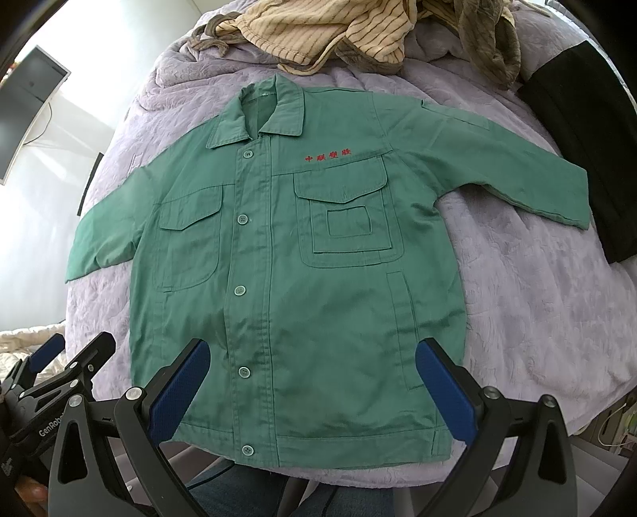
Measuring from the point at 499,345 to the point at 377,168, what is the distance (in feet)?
0.956

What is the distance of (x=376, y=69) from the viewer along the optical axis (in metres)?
0.374

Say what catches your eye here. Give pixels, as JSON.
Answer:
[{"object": "black garment", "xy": [573, 131]}]

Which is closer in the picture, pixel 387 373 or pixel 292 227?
pixel 387 373

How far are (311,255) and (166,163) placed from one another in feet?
1.212

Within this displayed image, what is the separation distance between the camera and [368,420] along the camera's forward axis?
0.243 m

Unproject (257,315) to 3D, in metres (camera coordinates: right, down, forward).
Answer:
(-0.072, 0.059, 0.305)

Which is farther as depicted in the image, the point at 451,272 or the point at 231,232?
the point at 231,232

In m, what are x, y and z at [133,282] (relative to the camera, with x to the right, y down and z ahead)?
(-0.325, 0.025, 0.357)

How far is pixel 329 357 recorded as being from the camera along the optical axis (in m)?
0.276

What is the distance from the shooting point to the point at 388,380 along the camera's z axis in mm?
254

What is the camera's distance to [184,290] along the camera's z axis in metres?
0.337

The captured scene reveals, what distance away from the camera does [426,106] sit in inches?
12.68

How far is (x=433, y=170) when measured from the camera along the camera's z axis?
301 millimetres

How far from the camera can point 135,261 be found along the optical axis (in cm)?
36.7

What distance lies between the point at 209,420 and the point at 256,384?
3.84 inches

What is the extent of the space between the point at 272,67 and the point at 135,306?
632 millimetres
